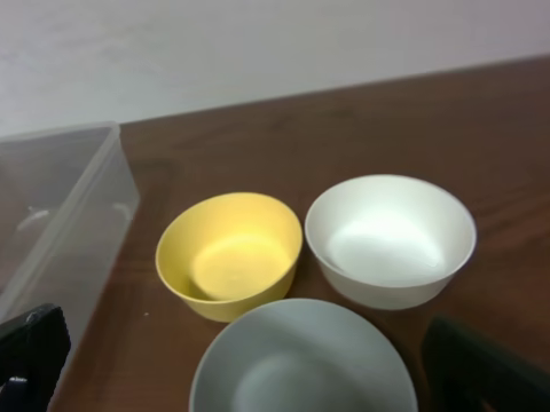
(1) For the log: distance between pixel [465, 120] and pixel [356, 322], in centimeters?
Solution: about 33.2 centimetres
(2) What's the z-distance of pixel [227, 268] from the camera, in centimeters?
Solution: about 33.3 centimetres
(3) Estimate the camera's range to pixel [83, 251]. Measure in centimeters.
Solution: about 30.2 centimetres
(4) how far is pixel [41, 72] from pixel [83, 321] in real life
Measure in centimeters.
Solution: about 43.6 centimetres
